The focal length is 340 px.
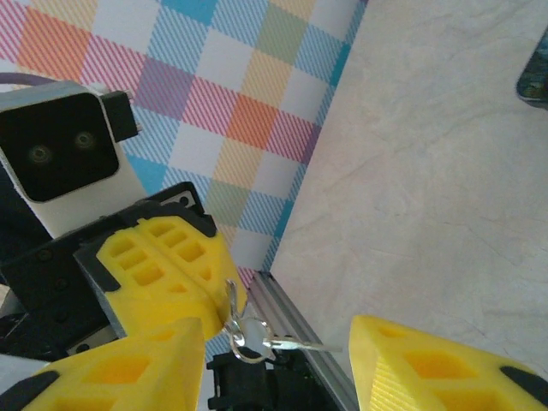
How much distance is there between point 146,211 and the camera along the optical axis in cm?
16.5

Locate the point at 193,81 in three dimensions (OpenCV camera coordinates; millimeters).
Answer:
(-141, -229, 615)

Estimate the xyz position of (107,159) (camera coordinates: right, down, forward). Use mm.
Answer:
(-79, -23, 163)

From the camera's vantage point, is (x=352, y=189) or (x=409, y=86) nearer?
(x=409, y=86)

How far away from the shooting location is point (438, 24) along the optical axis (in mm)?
439

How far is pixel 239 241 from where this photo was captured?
0.734 m

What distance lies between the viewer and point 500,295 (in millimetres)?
292

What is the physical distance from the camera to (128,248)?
0.471 feet

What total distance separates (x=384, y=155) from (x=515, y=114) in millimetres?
172

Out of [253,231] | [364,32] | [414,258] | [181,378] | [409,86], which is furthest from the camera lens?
[253,231]

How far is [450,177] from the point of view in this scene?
367 millimetres

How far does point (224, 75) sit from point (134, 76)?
16.1 cm

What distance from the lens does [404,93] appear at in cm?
46.6

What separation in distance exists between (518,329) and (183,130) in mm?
568

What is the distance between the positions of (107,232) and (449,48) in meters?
0.445

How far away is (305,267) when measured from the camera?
1.921 feet

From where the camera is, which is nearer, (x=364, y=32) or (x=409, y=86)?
(x=409, y=86)
